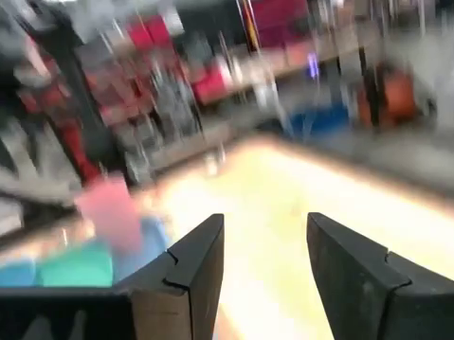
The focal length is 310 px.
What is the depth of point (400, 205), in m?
0.410
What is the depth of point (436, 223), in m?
0.362
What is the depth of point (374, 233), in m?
0.378
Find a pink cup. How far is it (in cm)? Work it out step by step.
Position in the image: (105, 205)
Opposite edges: (95, 225), (135, 207)
Apparent size = √((135 − 95)² + (225 − 207)²) = 44 px
Actual size ≈ 6.6 cm
Distance = focal length × actual size / apparent size = 310 × 6.6 / 44 = 46.5 cm
